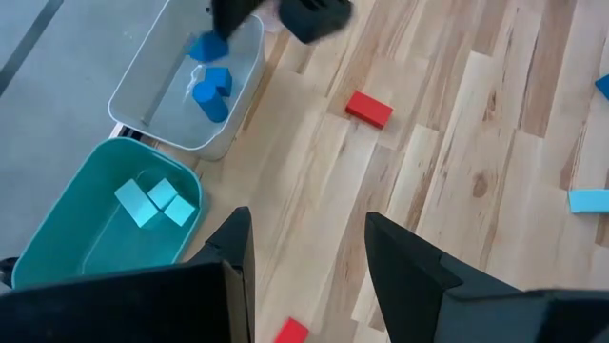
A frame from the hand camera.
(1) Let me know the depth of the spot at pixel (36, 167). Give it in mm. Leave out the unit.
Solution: 1314
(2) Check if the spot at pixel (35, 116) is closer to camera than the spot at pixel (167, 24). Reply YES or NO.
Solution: NO.
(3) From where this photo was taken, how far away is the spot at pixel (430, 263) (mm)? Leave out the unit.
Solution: 68
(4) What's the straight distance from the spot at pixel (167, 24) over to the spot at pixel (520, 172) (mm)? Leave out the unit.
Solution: 517
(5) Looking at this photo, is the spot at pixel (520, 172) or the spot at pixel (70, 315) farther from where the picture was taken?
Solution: spot at pixel (520, 172)
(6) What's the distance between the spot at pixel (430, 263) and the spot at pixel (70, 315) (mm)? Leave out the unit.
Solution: 64
